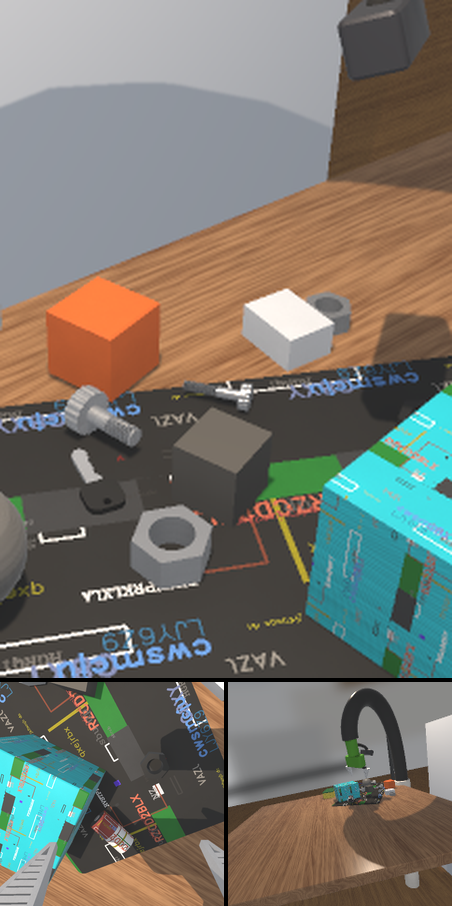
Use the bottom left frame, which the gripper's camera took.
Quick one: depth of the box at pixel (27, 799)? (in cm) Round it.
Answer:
The camera is 15 centimeters from the box at pixel (27, 799).
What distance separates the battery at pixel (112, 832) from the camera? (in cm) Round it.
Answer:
I'd say 21 centimeters.
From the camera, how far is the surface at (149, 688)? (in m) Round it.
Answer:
Its depth is about 0.18 meters.
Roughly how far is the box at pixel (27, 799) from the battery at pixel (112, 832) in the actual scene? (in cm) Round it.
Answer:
Approximately 10 centimeters.
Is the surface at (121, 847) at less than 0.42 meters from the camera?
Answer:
yes
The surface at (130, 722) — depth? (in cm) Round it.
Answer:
Maybe 19 centimeters.
